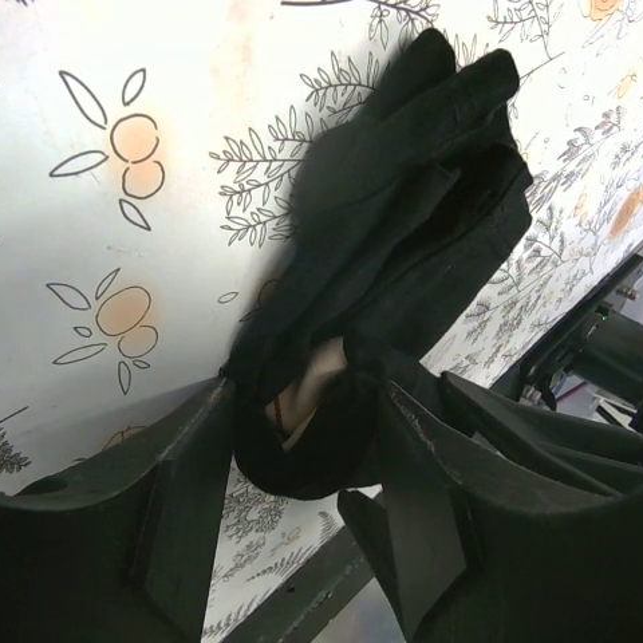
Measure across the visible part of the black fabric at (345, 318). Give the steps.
Actual span ≈ 12.8 cm
Edge pixels: (254, 481), (495, 51)
Span in pixels = sqrt((495 - 254)^2 + (481 - 51)^2) = 493 px
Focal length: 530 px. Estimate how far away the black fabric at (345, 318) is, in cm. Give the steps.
Distance = focal length * actual span / span in pixels = 530 * 12.8 / 493 = 13.8 cm
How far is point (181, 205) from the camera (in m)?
0.110
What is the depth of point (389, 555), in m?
0.180
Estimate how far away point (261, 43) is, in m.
0.105
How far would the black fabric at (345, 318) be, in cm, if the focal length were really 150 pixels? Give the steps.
Distance = focal length * actual span / span in pixels = 150 * 12.8 / 493 = 3.9 cm
